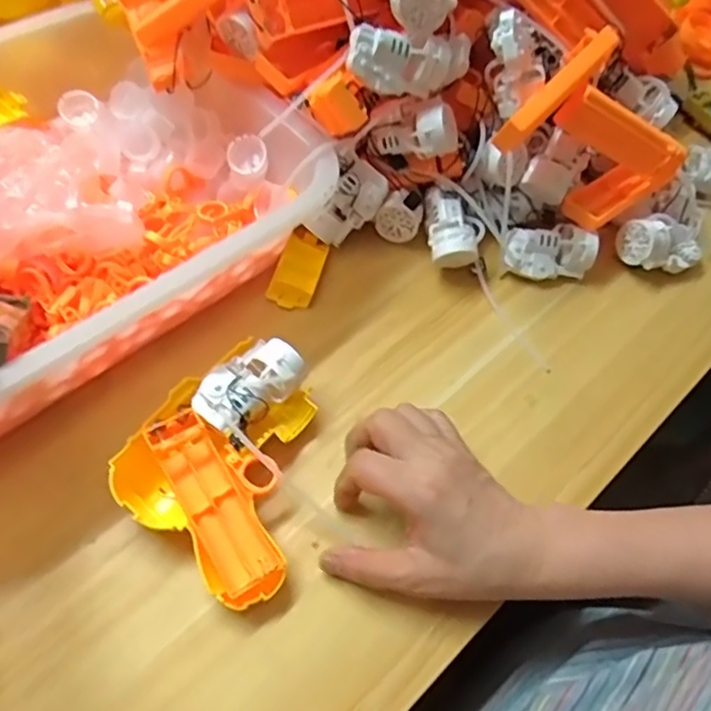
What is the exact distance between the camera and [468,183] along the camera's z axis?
19.20 inches

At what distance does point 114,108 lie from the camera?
0.501 m

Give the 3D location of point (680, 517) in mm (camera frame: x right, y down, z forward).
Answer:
(187, 93, 351)

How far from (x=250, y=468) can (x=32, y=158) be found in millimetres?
264

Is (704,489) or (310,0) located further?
(704,489)

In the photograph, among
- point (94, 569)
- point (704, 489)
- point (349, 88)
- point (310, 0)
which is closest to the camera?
point (94, 569)

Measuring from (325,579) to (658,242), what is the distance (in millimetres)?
352

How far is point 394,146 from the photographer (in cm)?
46.2

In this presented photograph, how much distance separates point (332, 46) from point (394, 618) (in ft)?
1.315

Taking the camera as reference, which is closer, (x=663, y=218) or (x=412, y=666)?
(x=412, y=666)

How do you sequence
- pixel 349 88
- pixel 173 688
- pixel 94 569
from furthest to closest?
1. pixel 349 88
2. pixel 94 569
3. pixel 173 688

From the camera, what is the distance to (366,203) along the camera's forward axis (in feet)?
1.539

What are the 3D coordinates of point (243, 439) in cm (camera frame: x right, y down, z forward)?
(-6.7, 5.1, 36.8)

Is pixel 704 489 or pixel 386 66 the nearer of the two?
pixel 386 66

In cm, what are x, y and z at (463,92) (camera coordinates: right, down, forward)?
(8.2, -19.9, 46.2)

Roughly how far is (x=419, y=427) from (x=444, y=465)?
0.033 meters

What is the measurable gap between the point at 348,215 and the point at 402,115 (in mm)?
84

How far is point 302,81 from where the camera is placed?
0.439m

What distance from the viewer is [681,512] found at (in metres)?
0.354

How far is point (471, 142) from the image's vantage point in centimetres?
47.8

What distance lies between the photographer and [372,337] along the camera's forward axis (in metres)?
0.460

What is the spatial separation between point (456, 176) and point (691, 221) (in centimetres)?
19.7

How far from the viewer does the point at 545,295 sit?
483 mm
